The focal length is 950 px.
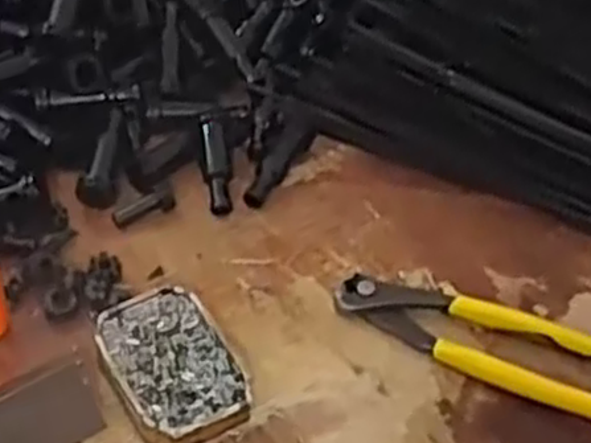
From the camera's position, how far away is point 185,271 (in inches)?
21.49

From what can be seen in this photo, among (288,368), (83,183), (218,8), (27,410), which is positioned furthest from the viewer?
(218,8)

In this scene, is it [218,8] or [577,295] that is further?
[218,8]

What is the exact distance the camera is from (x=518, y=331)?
51.5cm

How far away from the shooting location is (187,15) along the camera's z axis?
644 millimetres

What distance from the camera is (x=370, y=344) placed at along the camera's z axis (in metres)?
0.516

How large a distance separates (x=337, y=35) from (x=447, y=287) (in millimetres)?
206

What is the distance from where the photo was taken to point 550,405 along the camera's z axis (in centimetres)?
49.1

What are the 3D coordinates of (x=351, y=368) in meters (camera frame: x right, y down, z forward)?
(0.029, 0.078, 0.508)

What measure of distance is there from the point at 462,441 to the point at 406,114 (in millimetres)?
236

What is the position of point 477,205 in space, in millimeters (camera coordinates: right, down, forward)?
(105, -8, 587)

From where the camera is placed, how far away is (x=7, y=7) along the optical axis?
0.595 meters

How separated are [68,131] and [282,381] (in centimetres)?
21.9

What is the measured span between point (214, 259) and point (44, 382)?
0.135 meters

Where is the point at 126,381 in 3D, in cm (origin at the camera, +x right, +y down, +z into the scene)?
(-8.4, 8.0, 46.5)

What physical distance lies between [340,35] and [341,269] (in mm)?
190

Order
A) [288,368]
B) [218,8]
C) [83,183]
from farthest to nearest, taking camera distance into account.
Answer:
[218,8] → [83,183] → [288,368]

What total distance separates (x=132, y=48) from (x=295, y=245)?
192 millimetres

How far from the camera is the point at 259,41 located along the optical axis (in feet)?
2.186

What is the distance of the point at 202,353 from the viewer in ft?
1.594

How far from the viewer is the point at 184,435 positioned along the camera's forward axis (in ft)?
1.482

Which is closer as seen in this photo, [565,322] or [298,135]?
[565,322]
